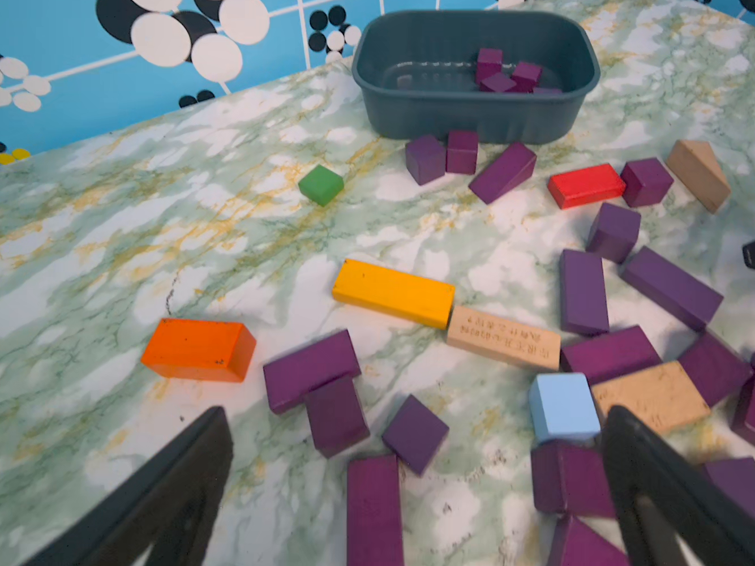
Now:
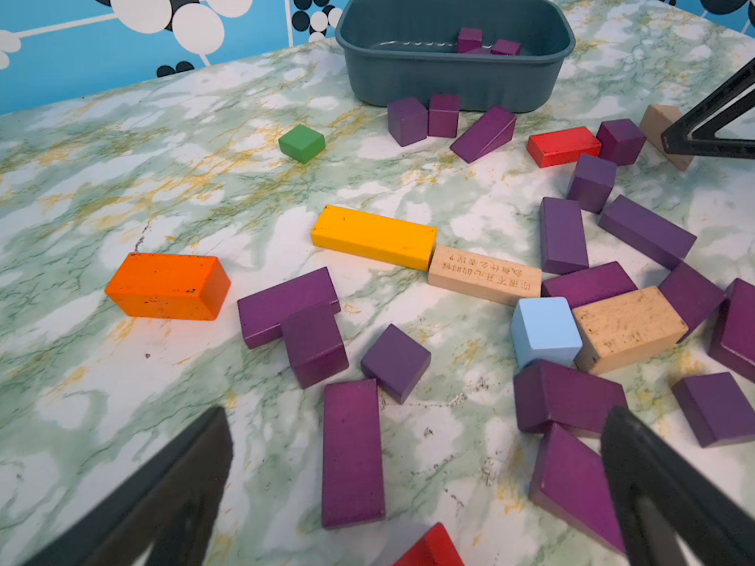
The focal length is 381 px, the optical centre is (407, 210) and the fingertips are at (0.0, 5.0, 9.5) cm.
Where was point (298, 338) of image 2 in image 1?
[320, 414]
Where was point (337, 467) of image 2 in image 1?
[360, 548]
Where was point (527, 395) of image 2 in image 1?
[544, 477]
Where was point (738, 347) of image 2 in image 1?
out of view
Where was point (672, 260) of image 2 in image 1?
[696, 322]
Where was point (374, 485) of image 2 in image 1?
out of view
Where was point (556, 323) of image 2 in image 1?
[574, 405]
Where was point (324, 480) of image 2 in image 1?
[348, 560]
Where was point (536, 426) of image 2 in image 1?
[553, 511]
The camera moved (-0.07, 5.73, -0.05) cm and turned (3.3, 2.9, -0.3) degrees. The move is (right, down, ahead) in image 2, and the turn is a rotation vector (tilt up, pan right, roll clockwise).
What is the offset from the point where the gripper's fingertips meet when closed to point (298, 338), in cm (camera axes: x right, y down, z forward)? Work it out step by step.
Match in image 1: (320, 414)
Lens distortion: small
With the camera's turn undone = (320, 414) rotated by (-3.3, -2.9, 0.3) degrees = (295, 446)
Disparity in y = 446 - 338 = 108 px
Pixels from centre = 446 - 210 = 236 px
Depth = (focal length * move down - pixels from centre * move ahead) / disparity = (381 * 5.73 - 236 * (-0.05)) / 108 = (2183.13 - (-11.8)) / 108 = 2194.93 / 108 = 20.3 cm
Right of the camera ~ -5.8 cm
Down from the camera ~ 6.4 cm
From the fingertips = (right, down, depth) - fingertips = (-5.8, 6.4, 20.3) - (0.0, 5.0, 9.5) = (-5.8, 1.4, 10.8) cm
Between the fingers? no
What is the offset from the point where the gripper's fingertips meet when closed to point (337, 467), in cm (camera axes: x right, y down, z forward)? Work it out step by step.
Match in image 1: (360, 548)
Lens distortion: small
With the camera's turn undone = (360, 548) rotated by (-3.3, -2.9, 0.3) degrees = (335, 592)
Disparity in y = 592 - 467 = 125 px
Pixels from centre = 592 - 210 = 382 px
Depth = (focal length * move down - pixels from centre * move ahead) / disparity = (381 * 5.73 - 382 * (-0.05)) / 125 = (2183.13 - (-19.1)) / 125 = 2202.23 / 125 = 17.6 cm
Right of the camera ~ -3.2 cm
Down from the camera ~ 11.1 cm
From the fingertips = (right, down, depth) - fingertips = (-3.2, 11.1, 17.6) - (0.0, 5.0, 9.5) = (-3.2, 6.1, 8.1) cm
Between the fingers? no
